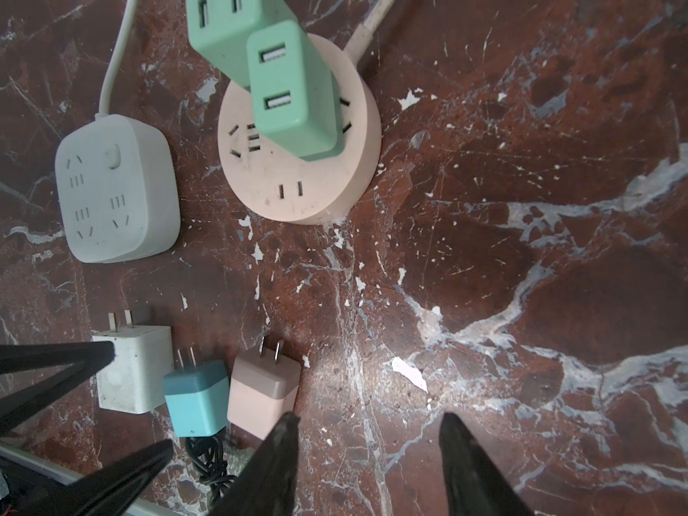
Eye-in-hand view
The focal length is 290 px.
Question: To move the white square power strip at pixel x=115, y=187 onto the spot of the round pink socket at pixel x=303, y=187 by the shortest path, which way does it go in the image, right or left?
Answer: right

Question: I want to add a text label beside the white square power strip at pixel x=115, y=187 on its side away from the gripper. Should it go to the left or right of the white square power strip at pixel x=115, y=187?
Answer: left

